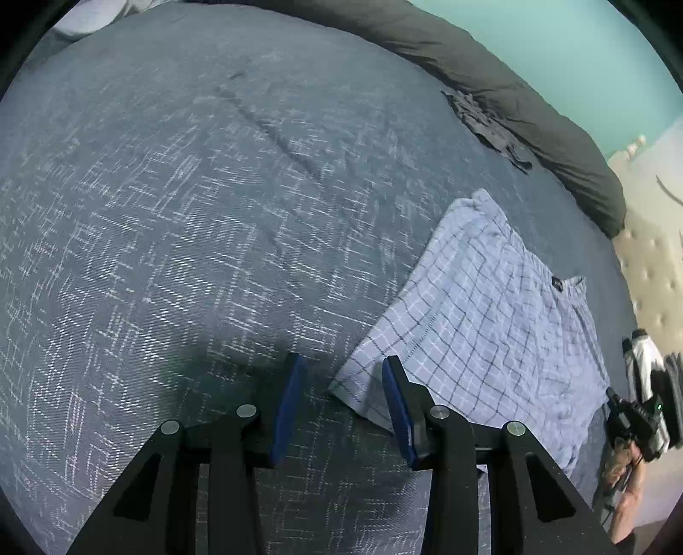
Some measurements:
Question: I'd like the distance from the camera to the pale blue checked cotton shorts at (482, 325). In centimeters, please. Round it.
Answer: 18 centimeters.

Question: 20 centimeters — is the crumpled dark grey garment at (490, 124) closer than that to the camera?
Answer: No.

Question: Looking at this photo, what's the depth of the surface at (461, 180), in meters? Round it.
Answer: 0.25 meters.

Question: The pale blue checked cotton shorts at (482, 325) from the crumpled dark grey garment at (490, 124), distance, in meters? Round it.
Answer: 0.52 meters.

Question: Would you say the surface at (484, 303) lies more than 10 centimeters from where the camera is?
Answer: Yes.

